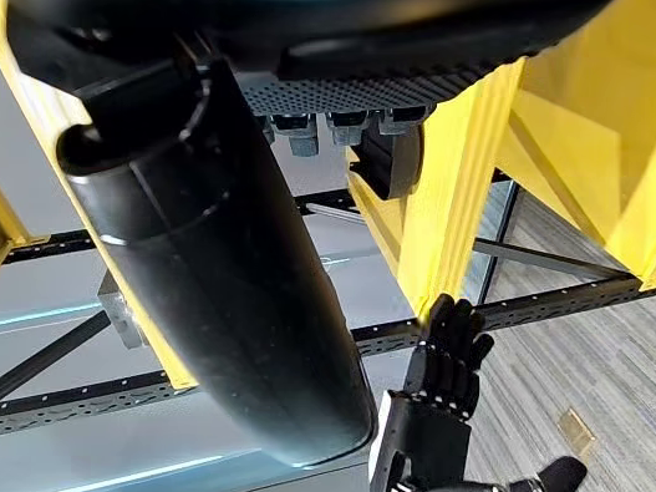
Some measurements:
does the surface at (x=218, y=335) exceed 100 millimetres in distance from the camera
No.
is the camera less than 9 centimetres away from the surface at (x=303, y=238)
Yes.
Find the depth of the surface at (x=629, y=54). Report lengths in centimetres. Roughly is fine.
57 centimetres.
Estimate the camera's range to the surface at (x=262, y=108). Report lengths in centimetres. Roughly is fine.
8 centimetres.
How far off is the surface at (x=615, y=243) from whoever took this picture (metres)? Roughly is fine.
0.72 metres.
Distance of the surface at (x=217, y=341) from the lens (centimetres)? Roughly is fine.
6 centimetres.
